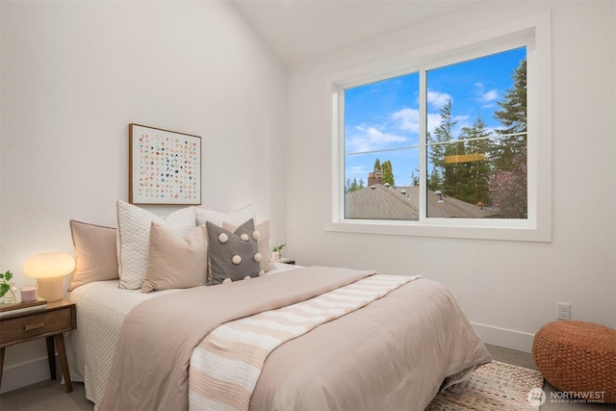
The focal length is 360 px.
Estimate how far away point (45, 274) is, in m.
2.125
